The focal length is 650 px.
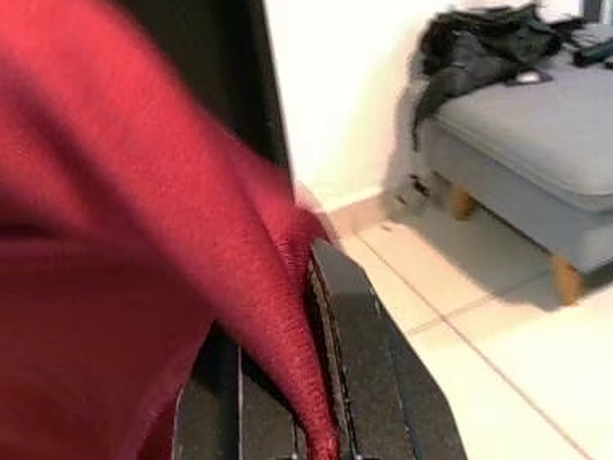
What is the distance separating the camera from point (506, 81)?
126.0 cm

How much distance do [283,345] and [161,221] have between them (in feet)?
0.067

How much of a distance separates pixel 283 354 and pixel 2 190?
0.140ft

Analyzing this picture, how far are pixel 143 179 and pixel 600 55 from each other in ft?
4.522

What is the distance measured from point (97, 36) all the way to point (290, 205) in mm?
37

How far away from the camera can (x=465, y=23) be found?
1.270 metres

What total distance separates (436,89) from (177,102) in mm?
1230

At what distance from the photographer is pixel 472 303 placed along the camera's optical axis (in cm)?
131.0

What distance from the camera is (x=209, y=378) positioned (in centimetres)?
7.6

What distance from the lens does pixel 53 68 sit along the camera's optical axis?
0.083 metres

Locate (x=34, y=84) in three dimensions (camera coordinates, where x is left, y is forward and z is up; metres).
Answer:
(0.036, 0.082, 0.019)

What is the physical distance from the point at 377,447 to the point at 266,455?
0.038 ft

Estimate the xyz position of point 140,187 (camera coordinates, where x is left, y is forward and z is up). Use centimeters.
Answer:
(2.0, 7.9, 0.5)

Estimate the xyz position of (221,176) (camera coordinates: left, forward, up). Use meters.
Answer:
(0.011, 0.081, 0.007)

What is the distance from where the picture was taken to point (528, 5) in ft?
4.183

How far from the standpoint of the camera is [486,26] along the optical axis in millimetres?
1258

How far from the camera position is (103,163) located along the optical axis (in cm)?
8.0

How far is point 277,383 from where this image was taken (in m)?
0.075
